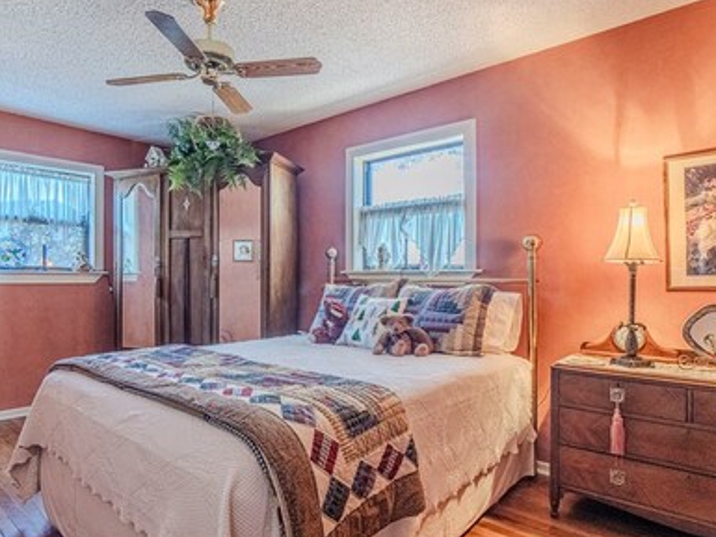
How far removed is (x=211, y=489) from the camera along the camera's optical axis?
50.3 inches

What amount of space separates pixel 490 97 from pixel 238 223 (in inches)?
84.4

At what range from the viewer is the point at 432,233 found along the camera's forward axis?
358cm

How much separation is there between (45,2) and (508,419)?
313cm

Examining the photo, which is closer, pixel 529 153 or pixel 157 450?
pixel 157 450

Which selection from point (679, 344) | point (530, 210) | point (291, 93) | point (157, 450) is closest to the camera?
point (157, 450)

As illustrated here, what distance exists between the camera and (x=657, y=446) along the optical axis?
2.17m

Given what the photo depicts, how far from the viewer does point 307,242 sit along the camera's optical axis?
4.35 meters

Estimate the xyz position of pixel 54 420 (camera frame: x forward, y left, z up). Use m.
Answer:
(1.97, 1.30, -0.65)

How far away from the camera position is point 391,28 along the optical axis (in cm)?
276

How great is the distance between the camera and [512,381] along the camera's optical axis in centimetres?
257

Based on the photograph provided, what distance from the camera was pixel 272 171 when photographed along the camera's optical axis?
406 cm

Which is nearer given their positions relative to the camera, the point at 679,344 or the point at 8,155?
the point at 679,344

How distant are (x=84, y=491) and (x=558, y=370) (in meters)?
2.16

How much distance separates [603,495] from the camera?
2293mm

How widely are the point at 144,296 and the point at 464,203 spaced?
9.35 feet

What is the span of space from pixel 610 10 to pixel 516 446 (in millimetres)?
2338

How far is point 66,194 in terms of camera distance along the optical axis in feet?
14.1

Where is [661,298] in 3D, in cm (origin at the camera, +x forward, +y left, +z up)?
(266, -157, -16)

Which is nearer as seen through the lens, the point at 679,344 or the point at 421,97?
the point at 679,344

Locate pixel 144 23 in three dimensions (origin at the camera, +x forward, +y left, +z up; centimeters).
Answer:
(258, 118, 134)

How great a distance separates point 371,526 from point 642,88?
2.61m

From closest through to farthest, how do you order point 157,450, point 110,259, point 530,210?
point 157,450 → point 530,210 → point 110,259
